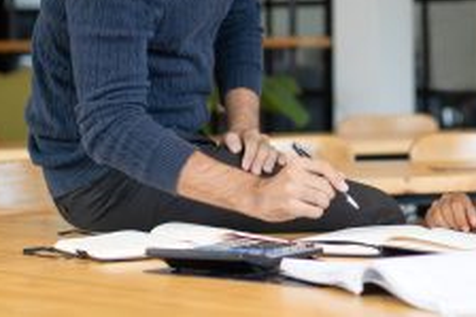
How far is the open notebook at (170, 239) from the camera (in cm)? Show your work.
Opposite edges: (53, 248), (285, 240)
Real size ≈ 32.3 cm
Size in pixels = √((285 − 53)² + (248 − 240)²) = 232 px
Focal length ≈ 1790 px
Depth = focal length × real size ÷ size in pixels = 1790 × 32.3 ÷ 232 = 249.2 cm
